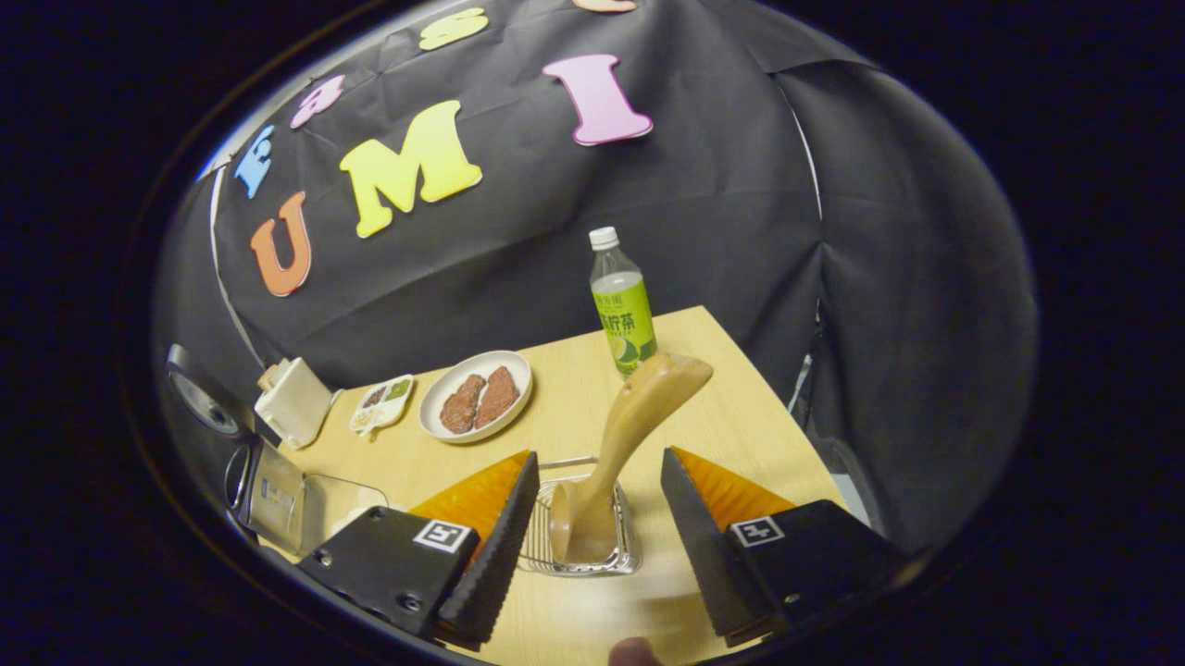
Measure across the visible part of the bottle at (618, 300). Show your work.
Real span ~ 5.8 cm
Opposite edges: (597, 306), (646, 294)
Apparent span = sqrt((646 - 597)**2 + (306 - 294)**2) = 50 px
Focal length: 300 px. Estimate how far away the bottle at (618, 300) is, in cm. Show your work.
Depth = focal length * real span / apparent span = 300 * 5.8 / 50 = 34.8 cm
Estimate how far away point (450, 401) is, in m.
0.435
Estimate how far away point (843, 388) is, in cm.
62.4
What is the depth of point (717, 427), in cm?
27.9
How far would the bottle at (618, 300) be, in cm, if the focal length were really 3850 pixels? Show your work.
Depth = focal length * real span / apparent span = 3850 * 5.8 / 50 = 446.6 cm
